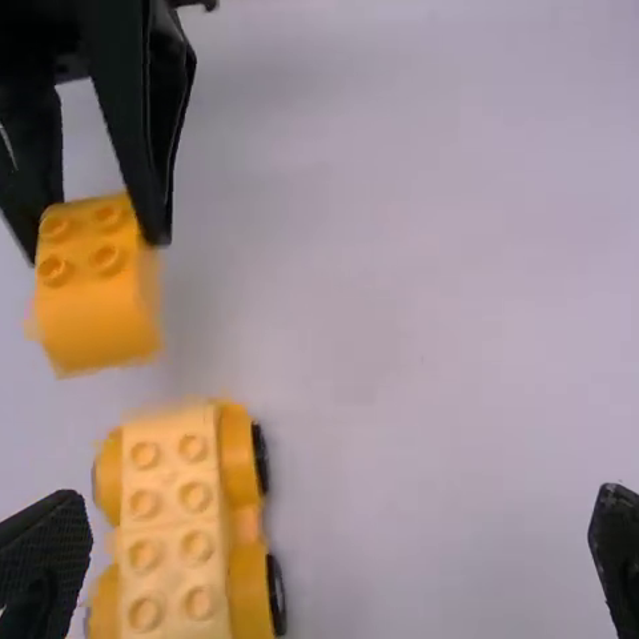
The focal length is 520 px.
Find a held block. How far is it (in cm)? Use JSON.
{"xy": [104, 285], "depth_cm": 15.2}
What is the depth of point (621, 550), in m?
0.09
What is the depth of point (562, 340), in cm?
24.3
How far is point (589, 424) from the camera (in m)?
0.22
